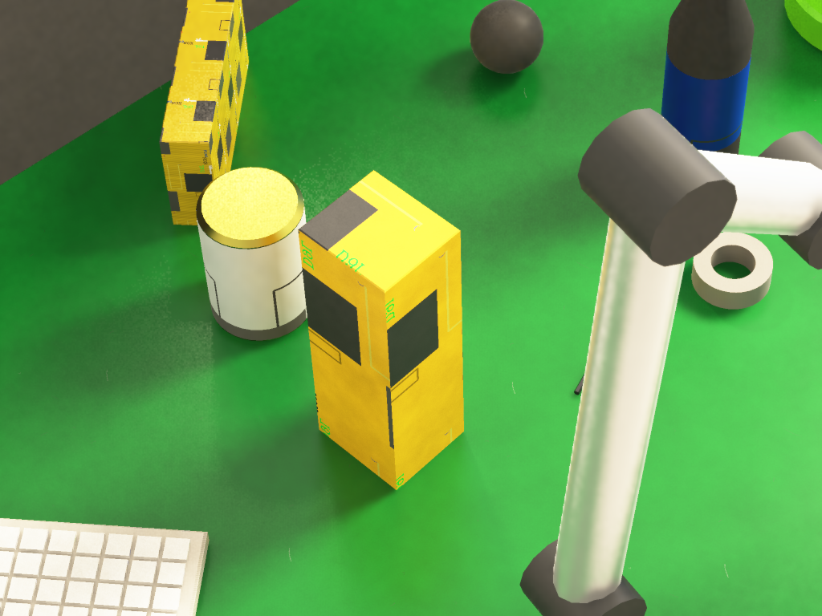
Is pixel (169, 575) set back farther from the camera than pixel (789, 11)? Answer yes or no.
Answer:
No
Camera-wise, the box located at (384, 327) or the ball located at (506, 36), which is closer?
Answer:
It looks like the box is nearer.
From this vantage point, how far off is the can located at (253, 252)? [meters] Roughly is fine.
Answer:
1.5 m, roughly.
